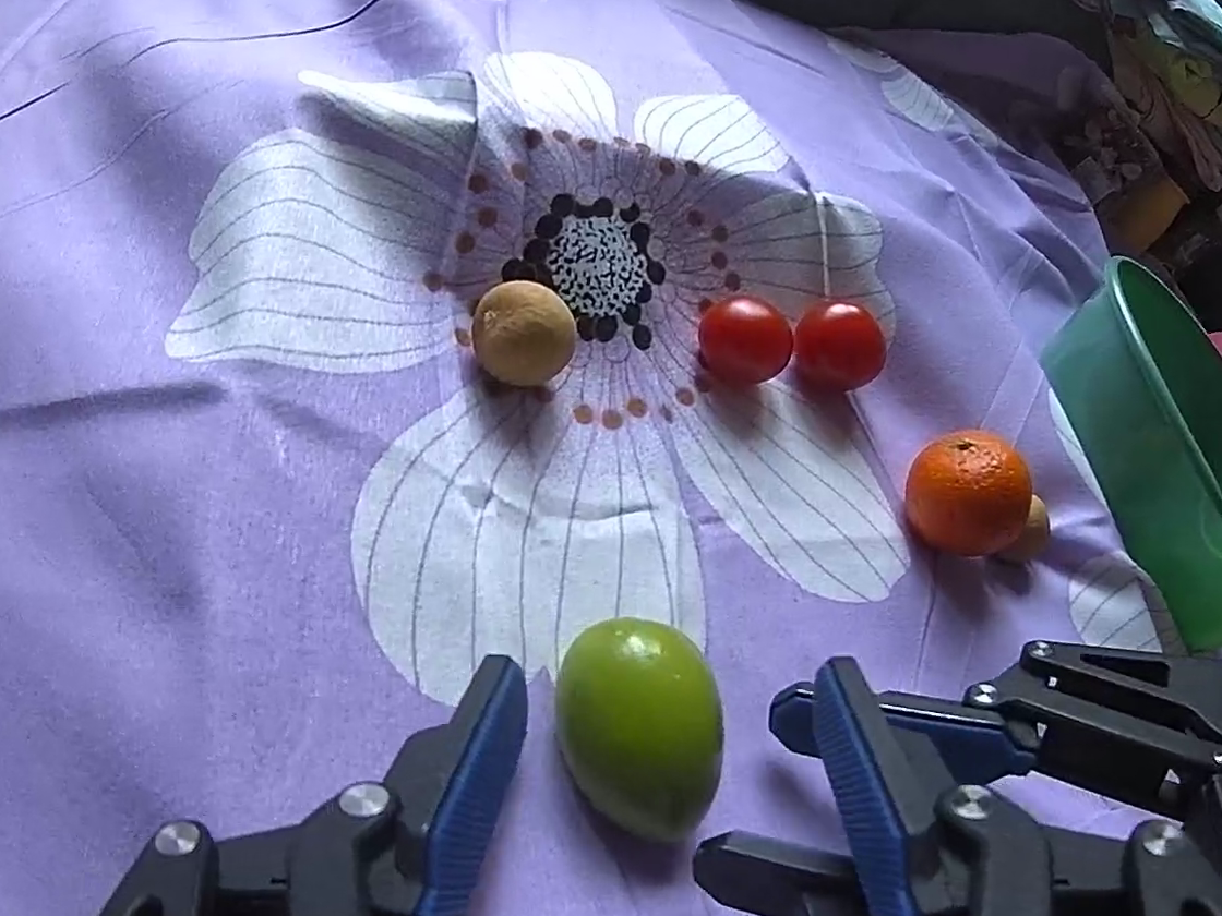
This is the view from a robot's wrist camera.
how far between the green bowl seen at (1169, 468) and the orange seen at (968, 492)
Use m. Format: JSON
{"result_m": 0.101}
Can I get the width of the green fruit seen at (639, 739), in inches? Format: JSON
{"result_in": 1.3}
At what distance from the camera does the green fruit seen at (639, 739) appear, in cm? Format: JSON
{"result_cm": 11.5}
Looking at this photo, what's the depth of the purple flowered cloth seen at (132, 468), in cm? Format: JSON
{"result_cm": 9.4}
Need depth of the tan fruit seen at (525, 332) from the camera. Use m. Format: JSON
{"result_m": 0.158}
